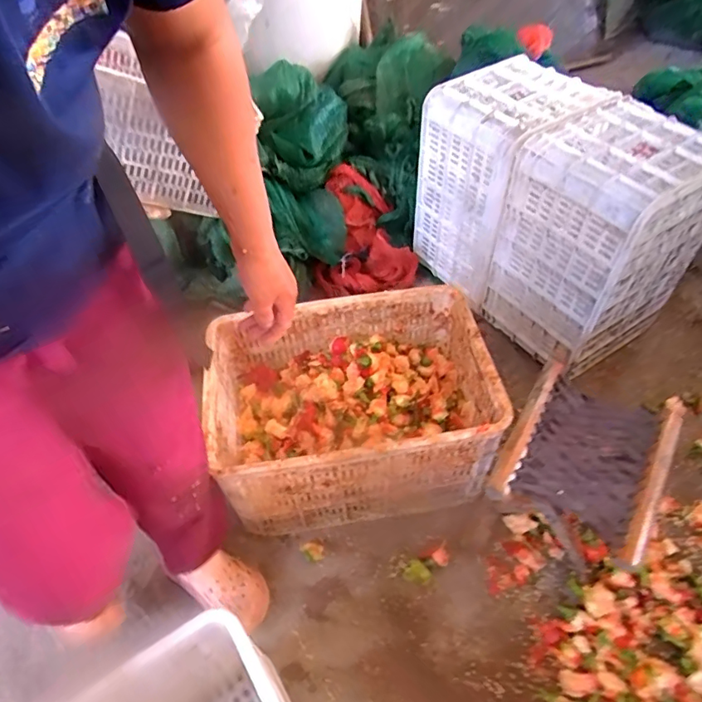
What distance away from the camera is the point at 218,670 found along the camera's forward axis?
0.857 meters

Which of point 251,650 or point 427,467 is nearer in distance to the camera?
point 251,650

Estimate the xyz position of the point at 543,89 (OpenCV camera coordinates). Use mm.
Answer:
(459, -626, 1199)

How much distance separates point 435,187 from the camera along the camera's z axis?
132.4 centimetres

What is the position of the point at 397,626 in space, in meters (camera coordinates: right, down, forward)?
(0.088, 0.517, 0.941)

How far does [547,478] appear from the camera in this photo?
79.7 cm

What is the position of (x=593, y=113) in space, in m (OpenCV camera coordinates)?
(0.537, -0.526, 1.110)

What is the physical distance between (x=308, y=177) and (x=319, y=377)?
2.604 ft

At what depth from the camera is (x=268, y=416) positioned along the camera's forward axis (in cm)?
108.8

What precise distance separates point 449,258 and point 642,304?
0.496 m

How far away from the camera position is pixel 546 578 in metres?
0.972

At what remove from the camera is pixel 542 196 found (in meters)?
1.032

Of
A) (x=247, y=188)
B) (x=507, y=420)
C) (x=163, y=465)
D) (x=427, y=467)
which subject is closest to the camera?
(x=247, y=188)

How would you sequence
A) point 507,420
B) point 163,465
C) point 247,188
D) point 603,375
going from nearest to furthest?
point 247,188
point 163,465
point 507,420
point 603,375

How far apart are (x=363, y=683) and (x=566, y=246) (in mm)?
927

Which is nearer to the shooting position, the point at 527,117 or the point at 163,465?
the point at 163,465

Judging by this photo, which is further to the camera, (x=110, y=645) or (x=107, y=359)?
(x=110, y=645)

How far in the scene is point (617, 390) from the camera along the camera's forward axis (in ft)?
4.487

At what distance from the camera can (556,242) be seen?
3.510 ft

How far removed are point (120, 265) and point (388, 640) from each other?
2.654 feet

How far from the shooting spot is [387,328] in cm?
114.7

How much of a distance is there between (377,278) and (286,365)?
0.474 metres

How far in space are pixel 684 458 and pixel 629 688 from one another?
0.562m
